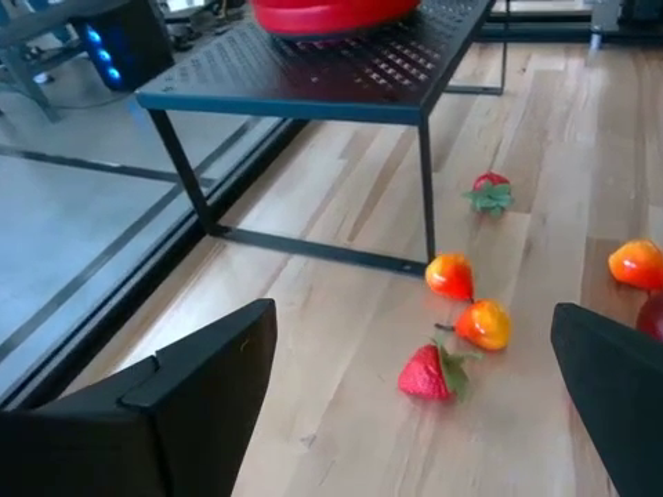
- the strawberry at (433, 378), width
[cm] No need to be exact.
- 4 centimetres
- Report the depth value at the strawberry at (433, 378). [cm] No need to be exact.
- 25 centimetres
